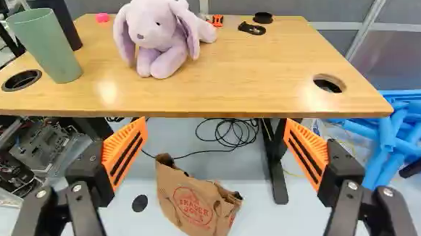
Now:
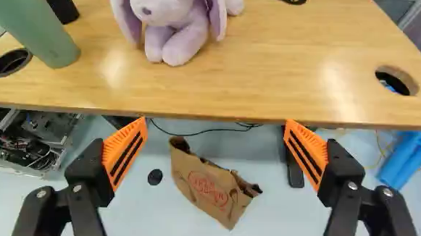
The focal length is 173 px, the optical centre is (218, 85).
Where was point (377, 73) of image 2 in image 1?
[317, 80]
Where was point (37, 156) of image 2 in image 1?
[21, 182]
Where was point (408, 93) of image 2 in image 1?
[340, 91]
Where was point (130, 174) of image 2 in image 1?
[114, 201]
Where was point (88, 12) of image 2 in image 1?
[90, 43]
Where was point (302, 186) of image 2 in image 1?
[287, 202]
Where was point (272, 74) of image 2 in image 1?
[236, 82]
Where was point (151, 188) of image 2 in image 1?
[136, 215]
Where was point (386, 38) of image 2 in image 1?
[324, 56]
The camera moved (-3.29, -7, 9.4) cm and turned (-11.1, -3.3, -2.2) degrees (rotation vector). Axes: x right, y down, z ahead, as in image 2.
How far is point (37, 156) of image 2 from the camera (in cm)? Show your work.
Same point in image 1: (21, 182)
Lens distortion: too large to triangulate
Depth by eye ≈ 75.1 cm
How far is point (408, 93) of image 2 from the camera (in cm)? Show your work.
Same point in image 1: (340, 91)
Lens distortion: too large to triangulate
Depth by eye ≈ 33.0 cm
